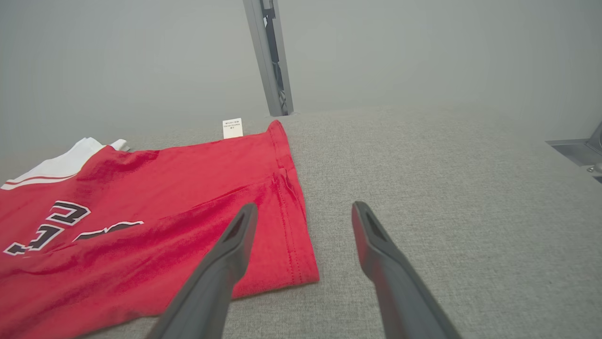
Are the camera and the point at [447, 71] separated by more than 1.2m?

No

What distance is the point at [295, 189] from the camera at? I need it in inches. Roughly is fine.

8in

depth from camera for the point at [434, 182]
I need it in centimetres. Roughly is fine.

22cm

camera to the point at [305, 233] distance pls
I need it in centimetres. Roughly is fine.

18cm

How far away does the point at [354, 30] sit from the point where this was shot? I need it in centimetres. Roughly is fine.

56cm

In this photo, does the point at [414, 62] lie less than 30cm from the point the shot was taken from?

No

